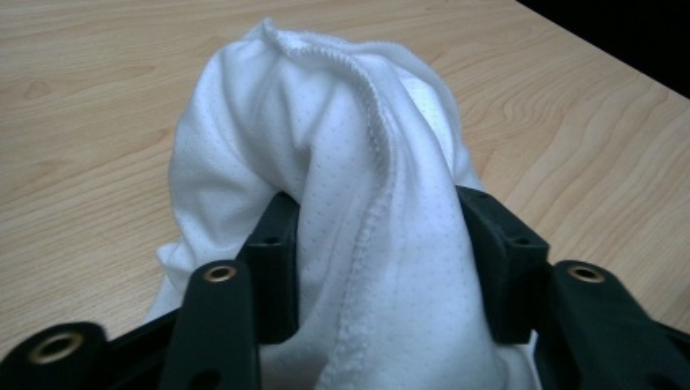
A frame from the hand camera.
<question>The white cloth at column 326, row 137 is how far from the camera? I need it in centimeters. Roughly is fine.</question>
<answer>8 cm.</answer>
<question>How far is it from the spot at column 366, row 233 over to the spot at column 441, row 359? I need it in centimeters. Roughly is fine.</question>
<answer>3 cm.</answer>
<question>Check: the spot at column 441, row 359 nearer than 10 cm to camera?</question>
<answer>Yes.</answer>
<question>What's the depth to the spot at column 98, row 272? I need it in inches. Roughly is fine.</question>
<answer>5 in.</answer>
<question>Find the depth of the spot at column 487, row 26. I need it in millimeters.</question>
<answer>324 mm.</answer>
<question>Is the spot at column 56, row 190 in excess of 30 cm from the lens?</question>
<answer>No.</answer>
